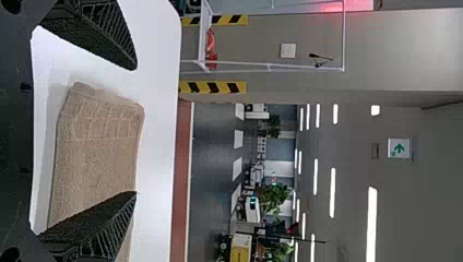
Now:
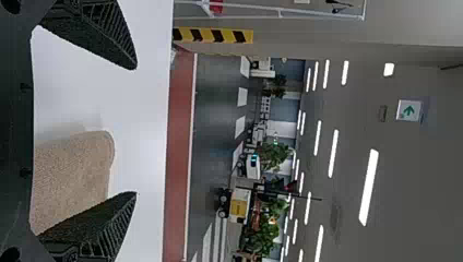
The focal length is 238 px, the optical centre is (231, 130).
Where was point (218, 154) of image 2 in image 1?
[217, 198]
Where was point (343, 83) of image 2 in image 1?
[335, 122]
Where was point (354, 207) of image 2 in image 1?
[360, 250]
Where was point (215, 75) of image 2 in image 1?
[212, 120]
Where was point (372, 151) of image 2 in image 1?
[371, 189]
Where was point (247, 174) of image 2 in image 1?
[246, 217]
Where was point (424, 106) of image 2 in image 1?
[412, 144]
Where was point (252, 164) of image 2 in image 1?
[252, 206]
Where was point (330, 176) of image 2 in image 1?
[332, 216]
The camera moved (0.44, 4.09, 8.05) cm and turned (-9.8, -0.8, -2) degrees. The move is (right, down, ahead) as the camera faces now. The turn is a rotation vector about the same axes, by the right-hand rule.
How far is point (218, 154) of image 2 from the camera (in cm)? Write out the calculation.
Match in image 1: (217, 198)
Lens distortion: small
Without the rotation = (217, 198) rotated by (9.8, 0.8, 2) degrees = (219, 155)
Disparity in x = 219 - 218 = 1 px, too small to triangulate
Estimated depth ≈ 495.5 cm
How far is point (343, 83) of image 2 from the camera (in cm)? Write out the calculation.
Match in image 1: (335, 122)
Lens distortion: small
Without the rotation = (335, 122) rotated by (9.8, 0.8, 2) degrees = (342, 84)
Disparity in x = 342 - 343 = -1 px, too small to triangulate
Estimated depth ≈ 598.2 cm
